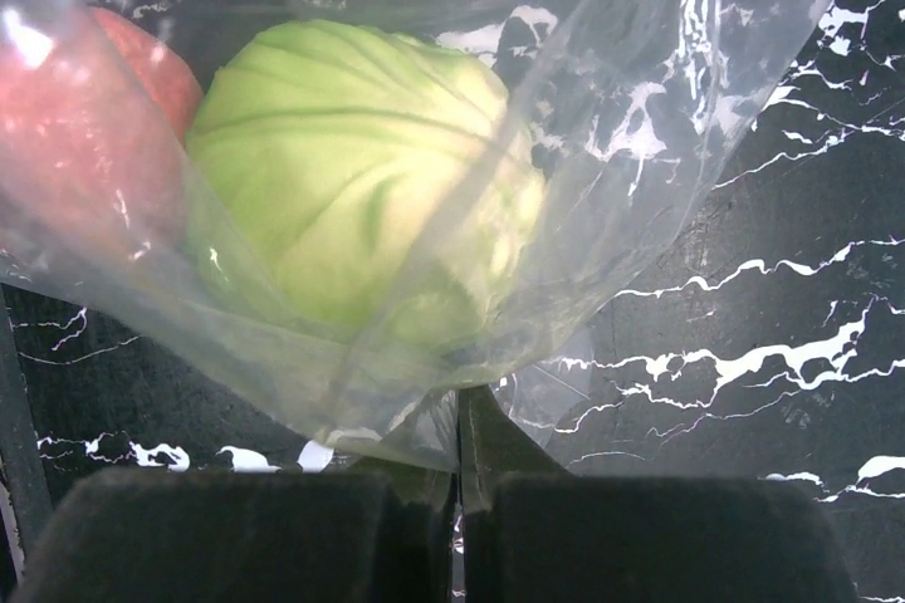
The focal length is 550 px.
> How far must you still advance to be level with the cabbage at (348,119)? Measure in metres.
0.026 metres.
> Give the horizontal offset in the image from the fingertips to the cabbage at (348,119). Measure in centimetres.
2.3 centimetres left.
